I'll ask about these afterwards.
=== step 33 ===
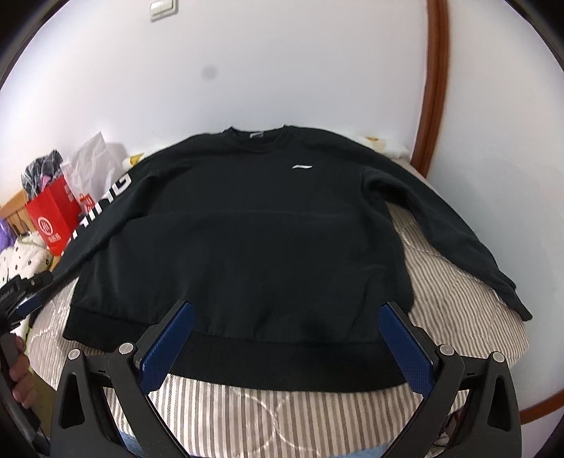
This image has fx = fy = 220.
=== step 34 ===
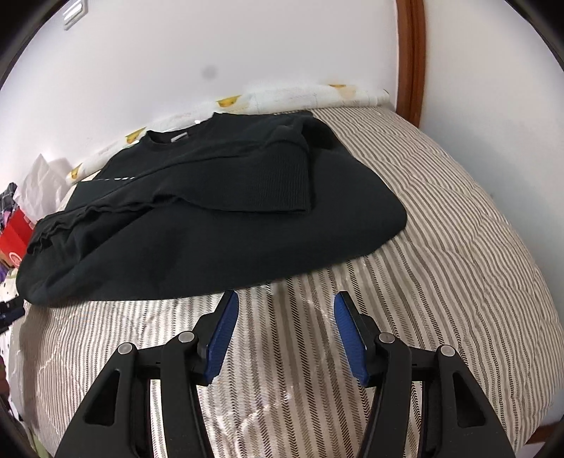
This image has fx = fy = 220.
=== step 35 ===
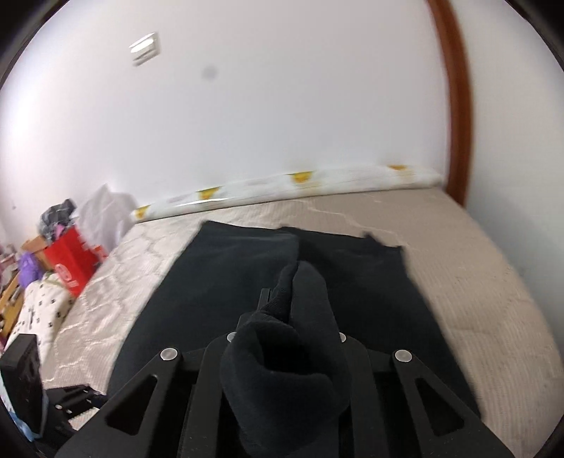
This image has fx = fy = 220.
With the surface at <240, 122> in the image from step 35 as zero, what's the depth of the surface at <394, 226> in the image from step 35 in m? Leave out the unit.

-0.115

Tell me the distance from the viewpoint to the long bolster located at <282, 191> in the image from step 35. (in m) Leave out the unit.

0.512

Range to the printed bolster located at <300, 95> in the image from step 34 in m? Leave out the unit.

0.404

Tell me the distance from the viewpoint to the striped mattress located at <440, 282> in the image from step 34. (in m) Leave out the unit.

0.162

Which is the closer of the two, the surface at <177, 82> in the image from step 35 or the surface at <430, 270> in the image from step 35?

surface at <430, 270> in the image from step 35

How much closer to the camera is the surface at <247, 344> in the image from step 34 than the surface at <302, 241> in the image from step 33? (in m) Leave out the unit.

0.156

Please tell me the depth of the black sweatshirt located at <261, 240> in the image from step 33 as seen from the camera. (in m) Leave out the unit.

0.303

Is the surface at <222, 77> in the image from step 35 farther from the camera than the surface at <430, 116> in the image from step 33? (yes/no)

No

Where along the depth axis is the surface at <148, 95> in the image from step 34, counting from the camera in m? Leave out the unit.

0.365

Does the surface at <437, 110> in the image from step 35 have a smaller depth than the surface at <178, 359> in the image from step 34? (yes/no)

No

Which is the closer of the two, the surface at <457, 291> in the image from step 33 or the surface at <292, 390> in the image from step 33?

surface at <292, 390> in the image from step 33

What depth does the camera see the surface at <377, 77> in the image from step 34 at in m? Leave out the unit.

0.408

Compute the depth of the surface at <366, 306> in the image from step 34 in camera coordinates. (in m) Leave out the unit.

0.161

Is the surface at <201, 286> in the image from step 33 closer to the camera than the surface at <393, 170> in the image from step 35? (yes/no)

Yes

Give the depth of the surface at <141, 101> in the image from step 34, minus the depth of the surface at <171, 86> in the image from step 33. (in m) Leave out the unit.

-0.088

